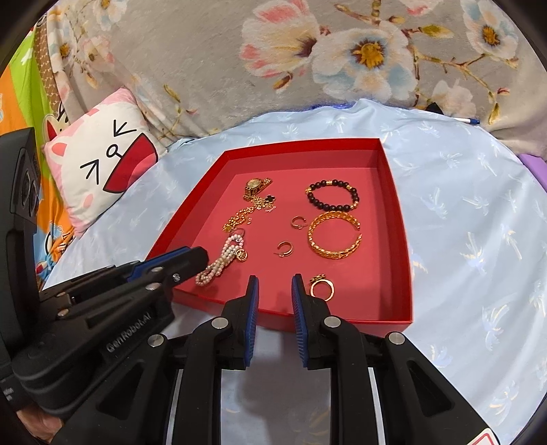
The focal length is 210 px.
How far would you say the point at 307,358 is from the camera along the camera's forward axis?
0.07 meters

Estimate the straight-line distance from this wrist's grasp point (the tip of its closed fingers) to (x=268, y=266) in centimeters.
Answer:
8.5

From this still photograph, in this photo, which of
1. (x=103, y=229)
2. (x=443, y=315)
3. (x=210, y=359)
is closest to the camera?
(x=210, y=359)

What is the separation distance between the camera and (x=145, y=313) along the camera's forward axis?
0.07 meters

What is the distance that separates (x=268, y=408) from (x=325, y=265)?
140 millimetres

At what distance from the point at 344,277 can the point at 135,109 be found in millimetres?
699

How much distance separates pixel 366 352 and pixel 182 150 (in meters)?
0.55

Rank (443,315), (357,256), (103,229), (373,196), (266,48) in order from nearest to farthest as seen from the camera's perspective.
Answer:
(443,315) < (357,256) < (373,196) < (266,48) < (103,229)

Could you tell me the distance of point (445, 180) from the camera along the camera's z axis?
0.725 feet

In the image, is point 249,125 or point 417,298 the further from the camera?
point 249,125

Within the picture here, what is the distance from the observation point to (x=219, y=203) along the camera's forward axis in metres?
0.31

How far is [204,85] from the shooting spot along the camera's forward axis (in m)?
0.41

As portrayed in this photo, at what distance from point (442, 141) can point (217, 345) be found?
404mm

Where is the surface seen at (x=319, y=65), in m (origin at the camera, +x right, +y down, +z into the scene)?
(0.091, -0.336, 0.330)

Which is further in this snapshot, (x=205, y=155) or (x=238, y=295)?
(x=205, y=155)

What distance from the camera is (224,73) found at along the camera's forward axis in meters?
0.37

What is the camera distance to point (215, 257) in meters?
0.24

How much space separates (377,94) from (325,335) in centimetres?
47.8

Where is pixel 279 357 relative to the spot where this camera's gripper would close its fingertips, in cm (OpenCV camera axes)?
(0.2, 6.6, 1.9)

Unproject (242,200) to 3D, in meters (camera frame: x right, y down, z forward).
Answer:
(-0.047, -0.042, 0.300)

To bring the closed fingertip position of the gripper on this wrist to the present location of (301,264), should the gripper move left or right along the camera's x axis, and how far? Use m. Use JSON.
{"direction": "right", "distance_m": 0.025}

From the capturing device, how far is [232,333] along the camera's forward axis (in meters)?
0.08

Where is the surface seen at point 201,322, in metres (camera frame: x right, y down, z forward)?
(-0.072, 0.090, 0.185)

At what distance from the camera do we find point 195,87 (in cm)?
40.9

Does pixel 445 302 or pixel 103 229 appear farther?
pixel 103 229

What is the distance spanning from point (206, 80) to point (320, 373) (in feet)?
1.86

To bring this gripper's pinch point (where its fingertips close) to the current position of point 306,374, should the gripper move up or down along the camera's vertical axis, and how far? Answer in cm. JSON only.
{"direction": "down", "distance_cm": 7.4}
